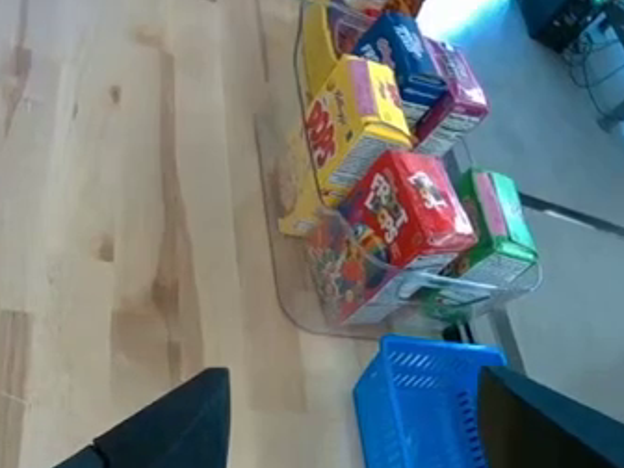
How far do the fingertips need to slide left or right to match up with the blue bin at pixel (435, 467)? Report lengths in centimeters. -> right 7.9 cm
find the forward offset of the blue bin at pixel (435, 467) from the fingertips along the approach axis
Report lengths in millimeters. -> 271 mm
